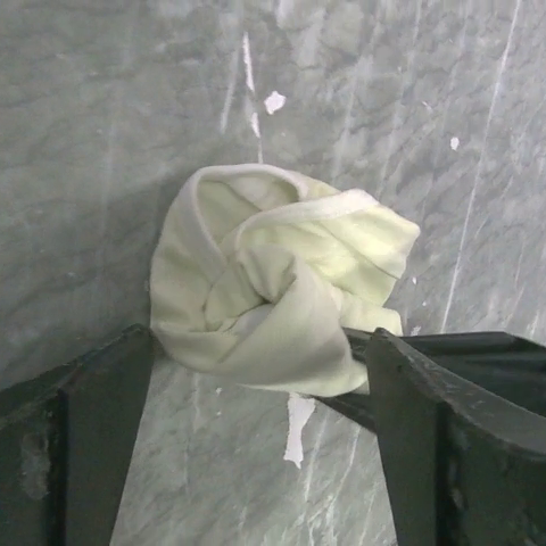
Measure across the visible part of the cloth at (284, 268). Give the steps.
Actual size: about 7.2 cm
Opposite edges: (252, 386), (309, 177)
Size in pixels = sqrt((309 - 252)^2 + (386 - 177)^2) = 217 px
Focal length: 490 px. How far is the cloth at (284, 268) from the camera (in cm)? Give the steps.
Distance from the camera = focal length * actual size / size in pixels = 490 * 7.2 / 217 = 16.3 cm
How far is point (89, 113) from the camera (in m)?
0.128
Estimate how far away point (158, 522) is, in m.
0.173
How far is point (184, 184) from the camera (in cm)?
14.8
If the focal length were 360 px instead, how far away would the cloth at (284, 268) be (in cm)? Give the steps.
Distance from the camera = focal length * actual size / size in pixels = 360 * 7.2 / 217 = 11.9 cm
